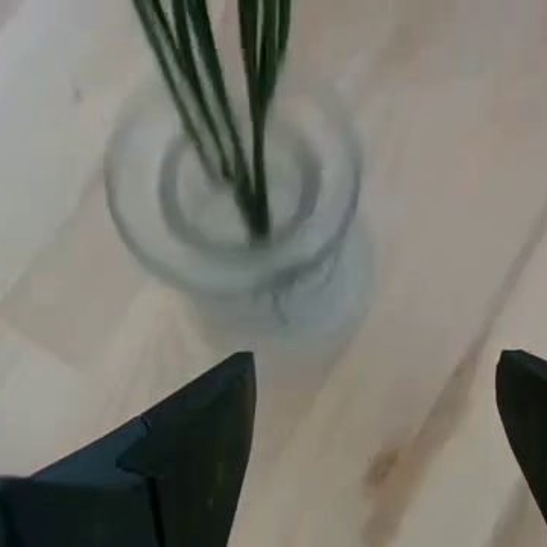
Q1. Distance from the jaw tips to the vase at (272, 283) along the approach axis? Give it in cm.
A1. ~7.8 cm

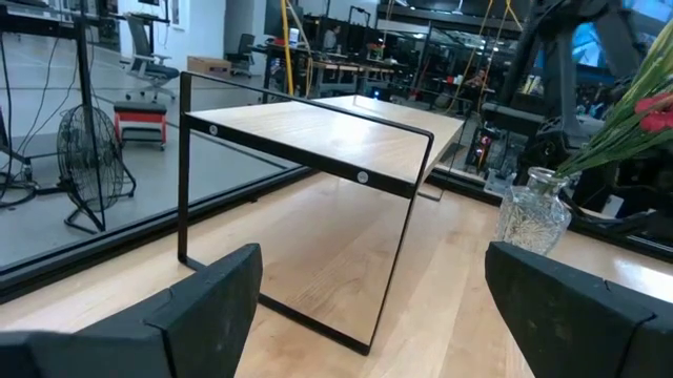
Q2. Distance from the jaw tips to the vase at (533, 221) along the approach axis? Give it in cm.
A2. ~24.4 cm

